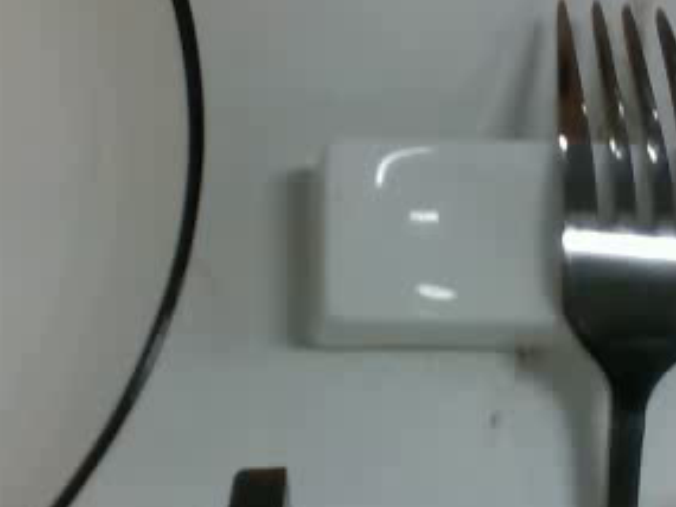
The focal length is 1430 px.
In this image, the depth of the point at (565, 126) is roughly 0.24 m.
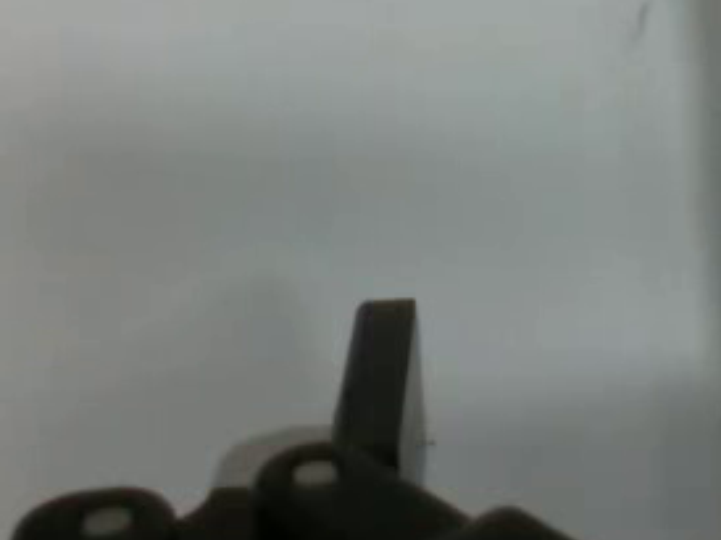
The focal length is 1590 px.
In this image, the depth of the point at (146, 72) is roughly 0.25 m.
